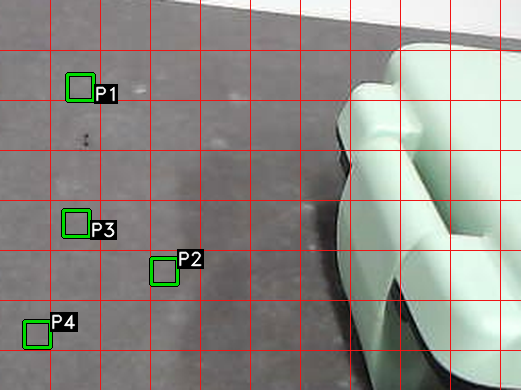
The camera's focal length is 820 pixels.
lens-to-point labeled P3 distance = 0.378 metres
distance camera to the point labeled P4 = 0.307 metres
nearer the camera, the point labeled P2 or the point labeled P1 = The point labeled P2
